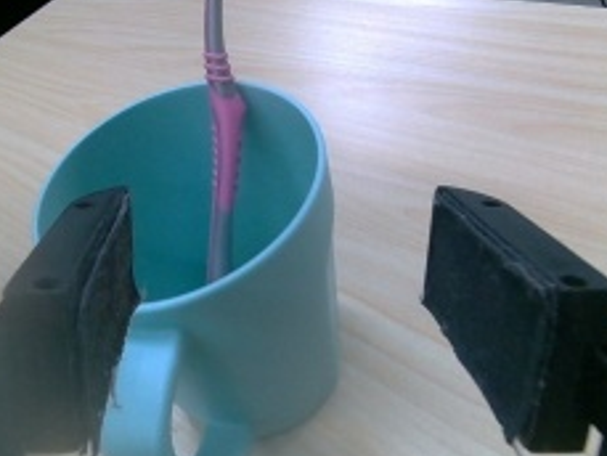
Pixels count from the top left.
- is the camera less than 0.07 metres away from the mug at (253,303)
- no
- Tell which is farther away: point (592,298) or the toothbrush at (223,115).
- the toothbrush at (223,115)
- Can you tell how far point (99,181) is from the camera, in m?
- 0.187 metres
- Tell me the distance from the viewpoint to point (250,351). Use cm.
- 15.5 centimetres
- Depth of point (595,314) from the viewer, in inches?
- 2.9 inches
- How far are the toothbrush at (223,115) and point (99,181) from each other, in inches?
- 2.0 inches
